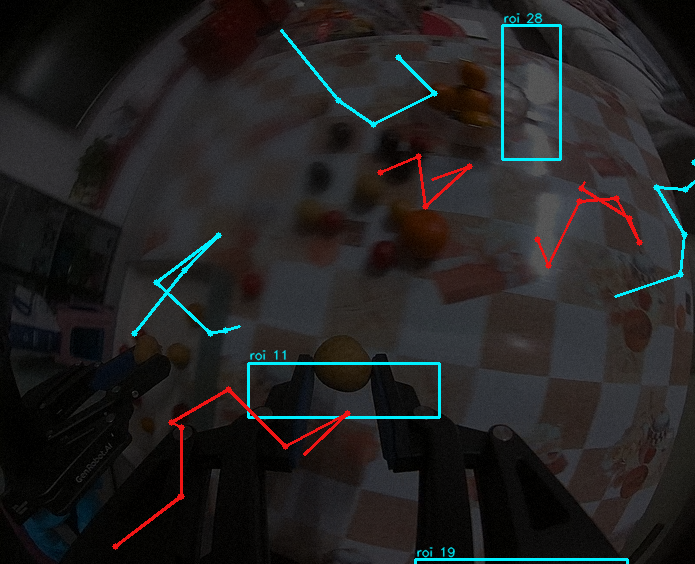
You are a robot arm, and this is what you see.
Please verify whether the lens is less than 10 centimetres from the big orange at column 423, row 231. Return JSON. {"answer": false}
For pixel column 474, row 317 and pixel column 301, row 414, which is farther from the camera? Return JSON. {"answer": "pixel column 474, row 317"}
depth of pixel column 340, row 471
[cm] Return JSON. {"answer_cm": 19.6}
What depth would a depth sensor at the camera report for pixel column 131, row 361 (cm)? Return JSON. {"answer_cm": 15.3}
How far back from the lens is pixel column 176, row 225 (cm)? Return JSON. {"answer_cm": 31.8}
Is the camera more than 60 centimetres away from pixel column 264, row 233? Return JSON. {"answer": false}
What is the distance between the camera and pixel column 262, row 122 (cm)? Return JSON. {"answer_cm": 31.0}
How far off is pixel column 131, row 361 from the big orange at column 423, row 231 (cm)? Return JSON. {"answer_cm": 24.2}
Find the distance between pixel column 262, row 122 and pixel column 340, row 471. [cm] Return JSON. {"answer_cm": 42.9}
